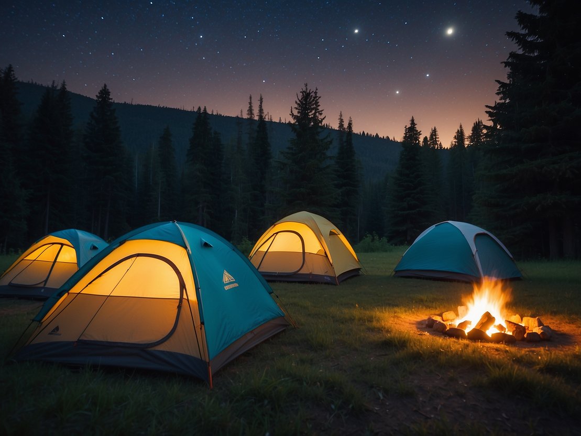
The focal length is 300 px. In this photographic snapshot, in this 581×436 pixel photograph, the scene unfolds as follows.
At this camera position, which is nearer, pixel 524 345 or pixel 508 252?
pixel 524 345

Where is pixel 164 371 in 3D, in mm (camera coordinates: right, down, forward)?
(-1455, 1777, 3525)

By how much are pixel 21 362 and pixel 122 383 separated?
1564 mm

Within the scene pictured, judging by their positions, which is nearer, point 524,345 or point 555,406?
point 555,406

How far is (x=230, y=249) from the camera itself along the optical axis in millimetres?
5133

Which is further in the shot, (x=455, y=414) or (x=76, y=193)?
(x=76, y=193)

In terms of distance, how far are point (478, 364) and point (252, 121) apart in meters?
57.4

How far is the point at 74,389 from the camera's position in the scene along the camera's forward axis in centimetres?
294

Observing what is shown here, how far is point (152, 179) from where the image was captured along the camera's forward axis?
49253mm

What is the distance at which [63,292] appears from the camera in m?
3.99

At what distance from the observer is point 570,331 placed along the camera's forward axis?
15.6 feet

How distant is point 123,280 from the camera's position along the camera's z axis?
4291mm

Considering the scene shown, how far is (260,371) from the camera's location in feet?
11.5

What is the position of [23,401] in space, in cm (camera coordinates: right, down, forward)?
(-248, 170, 287)

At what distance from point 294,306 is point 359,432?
4.11 meters

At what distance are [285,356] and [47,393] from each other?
99.5 inches

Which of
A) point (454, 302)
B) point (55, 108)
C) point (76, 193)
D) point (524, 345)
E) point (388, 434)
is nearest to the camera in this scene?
point (388, 434)

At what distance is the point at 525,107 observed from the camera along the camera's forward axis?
15.3 metres

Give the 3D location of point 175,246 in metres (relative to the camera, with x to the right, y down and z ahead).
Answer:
(-1.60, 0.39, 4.26)

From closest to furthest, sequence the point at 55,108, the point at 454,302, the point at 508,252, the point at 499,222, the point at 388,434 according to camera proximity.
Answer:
1. the point at 388,434
2. the point at 454,302
3. the point at 508,252
4. the point at 499,222
5. the point at 55,108

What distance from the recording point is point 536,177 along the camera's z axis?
14.1m

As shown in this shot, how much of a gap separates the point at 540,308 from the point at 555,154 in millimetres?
12168

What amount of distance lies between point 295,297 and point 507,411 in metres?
5.10
